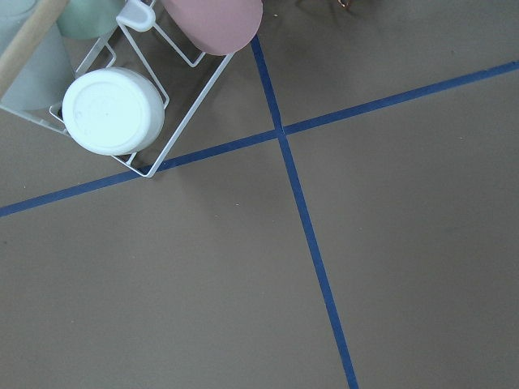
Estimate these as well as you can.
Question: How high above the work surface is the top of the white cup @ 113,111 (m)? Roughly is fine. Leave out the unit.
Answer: 0.17

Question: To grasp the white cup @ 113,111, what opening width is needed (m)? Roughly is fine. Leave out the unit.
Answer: 0.07

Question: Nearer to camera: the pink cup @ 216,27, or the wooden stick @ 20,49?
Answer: wooden stick

